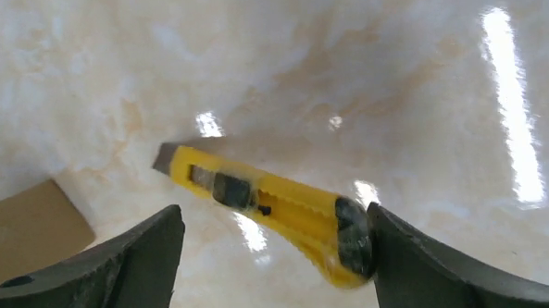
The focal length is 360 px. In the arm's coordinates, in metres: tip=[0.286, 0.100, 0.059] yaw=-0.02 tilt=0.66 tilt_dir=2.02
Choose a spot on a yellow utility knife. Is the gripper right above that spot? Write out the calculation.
Yellow utility knife: at (323, 222)
Spot straight below the gripper: (276, 214)
Gap right in the image: about 0.023 m
Gap up in the image: about 0.007 m (measured in the arm's xy plane; from this camera angle, the point appears below the landing spot)
Image right, in the arm's axes = (cos(yaw), sin(yaw)) = (cos(-0.02), sin(-0.02)) = (1.000, -0.020)
Image up, in the arm's axes = (-sin(yaw), cos(yaw)) = (0.020, 1.000)
Move = gap right * image right + gap up * image up = 0.023 * (1.000, -0.020) + 0.007 * (0.020, 1.000) = (0.023, 0.007) m
New position = tip + move = (0.286, 0.100) + (0.023, 0.007) = (0.309, 0.107) m
Length of the move = sqrt(0.023^2 + 0.007^2) = 0.024 m
Lined up (within 0.02 m)? 0.024 >= 0.02, so no
